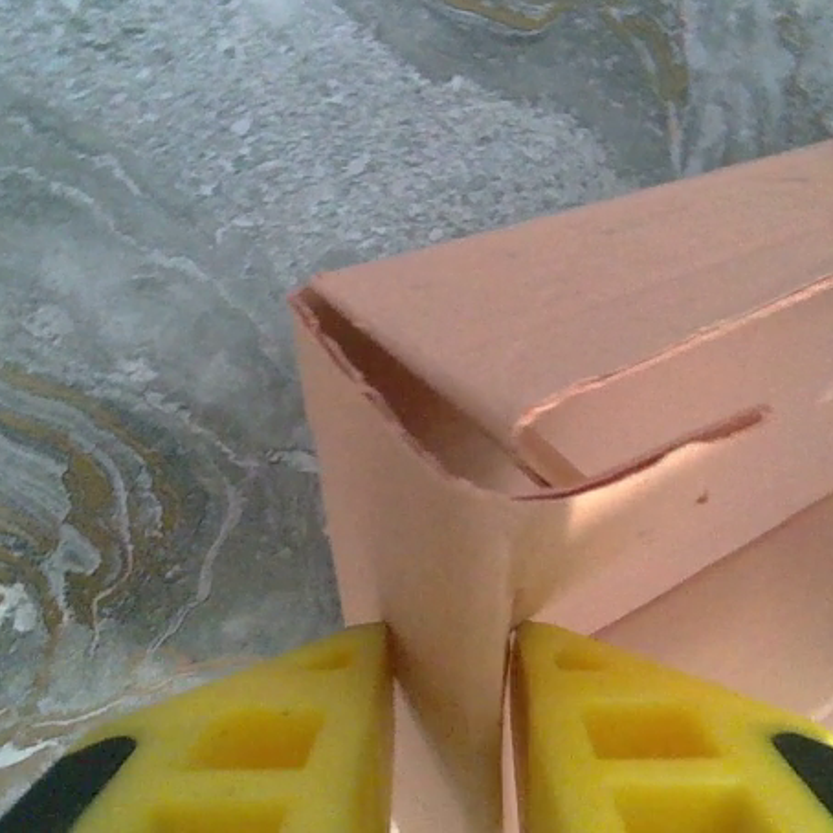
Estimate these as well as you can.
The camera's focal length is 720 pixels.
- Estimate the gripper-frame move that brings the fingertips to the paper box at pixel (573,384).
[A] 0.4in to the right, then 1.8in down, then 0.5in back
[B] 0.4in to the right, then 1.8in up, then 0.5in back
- B
